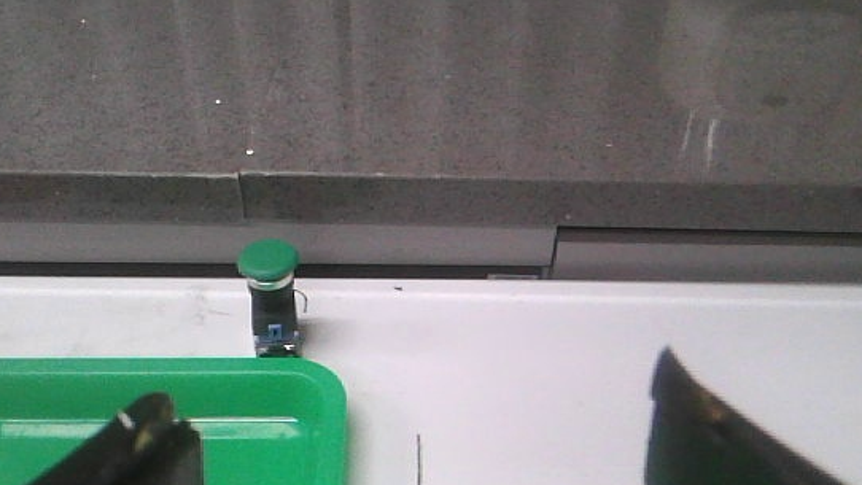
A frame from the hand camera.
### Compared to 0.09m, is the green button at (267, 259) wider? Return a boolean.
False

